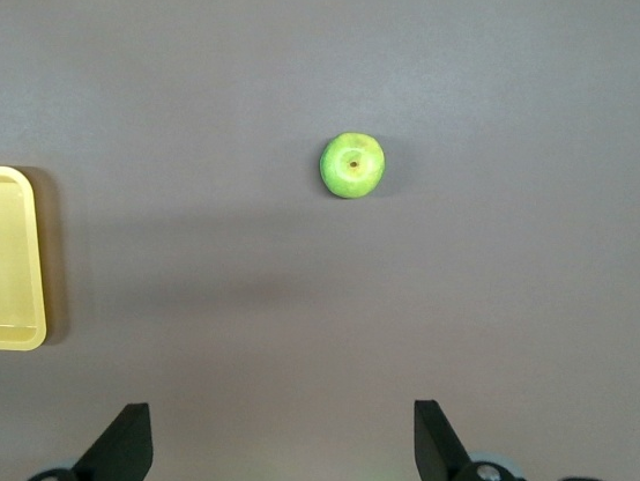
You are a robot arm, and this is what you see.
Please tell me the depth of the apple seen at (352, 167) as seen from the camera. Answer in mm. Roughly is fine.
531 mm.
Estimate the camera's range to the spot at pixel (165, 100). Answer in mm. Roughly is fine.
589 mm.
the depth at the spot at pixel (280, 300)? Answer in mm. Roughly is fine.
641 mm.
how far is it the apple seen at (352, 167) to the spot at pixel (464, 174)
Answer in mm. Roughly is fine.
167 mm.
How far away does the spot at pixel (601, 76) sit from the point where this was shot? Answer in mm. Roughly is fine.
567 mm.
